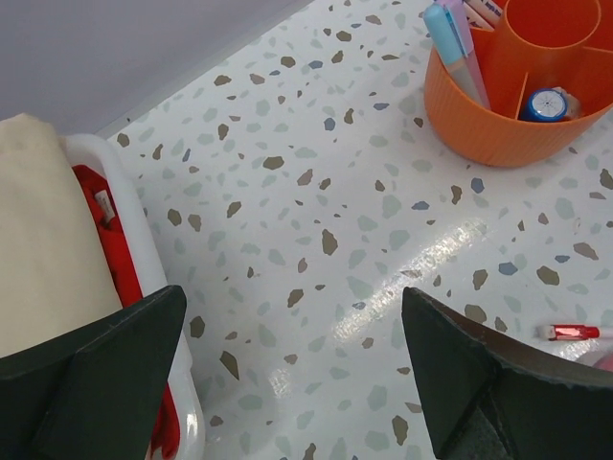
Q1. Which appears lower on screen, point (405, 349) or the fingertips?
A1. Point (405, 349).

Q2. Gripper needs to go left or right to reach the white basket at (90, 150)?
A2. Left.

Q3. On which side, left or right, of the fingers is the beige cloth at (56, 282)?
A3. Left.

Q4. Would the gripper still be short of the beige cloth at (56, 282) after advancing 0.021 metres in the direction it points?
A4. Yes.

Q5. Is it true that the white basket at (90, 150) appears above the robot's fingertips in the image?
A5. Yes.

